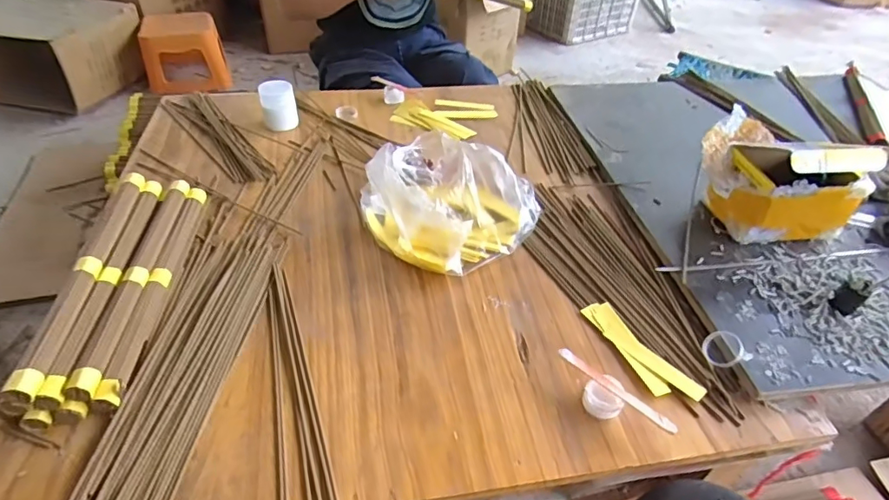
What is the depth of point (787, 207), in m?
0.625
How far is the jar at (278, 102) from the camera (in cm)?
85.3
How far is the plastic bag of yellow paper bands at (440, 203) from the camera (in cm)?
67.7
